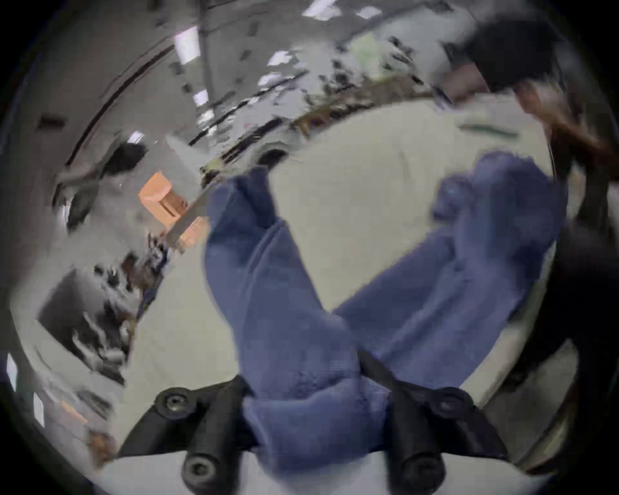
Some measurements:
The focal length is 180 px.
Input: Work out which of point [358, 128] and point [171, 196] is closer to the camera.
Output: Point [358, 128]
Input: Which is closest to the camera between point [154, 259] and point [308, 116]?
Output: Point [308, 116]
Input: What's the camera's distance to point [325, 103]?
Output: 1.23 meters
